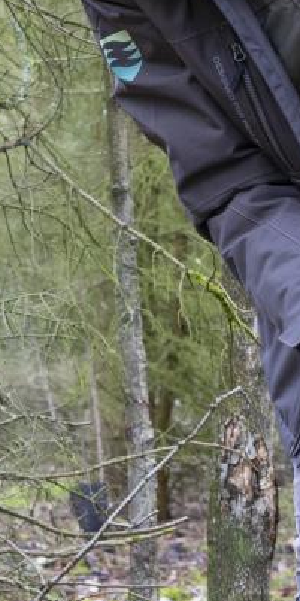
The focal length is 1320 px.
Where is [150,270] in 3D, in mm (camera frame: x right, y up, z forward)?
(0, 172, 7660)

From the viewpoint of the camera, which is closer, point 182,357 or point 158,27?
point 158,27

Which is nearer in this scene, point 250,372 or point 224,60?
point 224,60

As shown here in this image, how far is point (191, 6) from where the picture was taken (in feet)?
8.49

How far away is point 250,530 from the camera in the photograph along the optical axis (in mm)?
4990

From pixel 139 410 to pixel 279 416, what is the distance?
3366 mm

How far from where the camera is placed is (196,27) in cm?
258

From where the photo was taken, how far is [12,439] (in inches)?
193

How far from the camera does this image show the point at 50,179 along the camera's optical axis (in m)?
5.23

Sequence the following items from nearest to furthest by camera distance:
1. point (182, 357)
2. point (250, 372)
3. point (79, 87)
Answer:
1. point (250, 372)
2. point (79, 87)
3. point (182, 357)

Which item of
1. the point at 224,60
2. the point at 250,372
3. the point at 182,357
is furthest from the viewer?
the point at 182,357

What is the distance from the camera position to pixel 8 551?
433 centimetres

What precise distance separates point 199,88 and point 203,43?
122mm

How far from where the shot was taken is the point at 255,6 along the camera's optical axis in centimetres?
255

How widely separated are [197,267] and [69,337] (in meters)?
2.99

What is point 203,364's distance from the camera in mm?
9636

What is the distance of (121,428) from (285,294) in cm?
819

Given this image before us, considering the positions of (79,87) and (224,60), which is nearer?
(224,60)

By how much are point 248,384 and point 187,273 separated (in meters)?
0.57

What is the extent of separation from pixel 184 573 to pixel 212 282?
184 inches

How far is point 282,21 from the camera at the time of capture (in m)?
2.53

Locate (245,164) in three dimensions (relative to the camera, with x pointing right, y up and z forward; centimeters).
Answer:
(20, 28, 274)

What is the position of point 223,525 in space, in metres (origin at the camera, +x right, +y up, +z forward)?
(0.28, -0.86, 5.04)
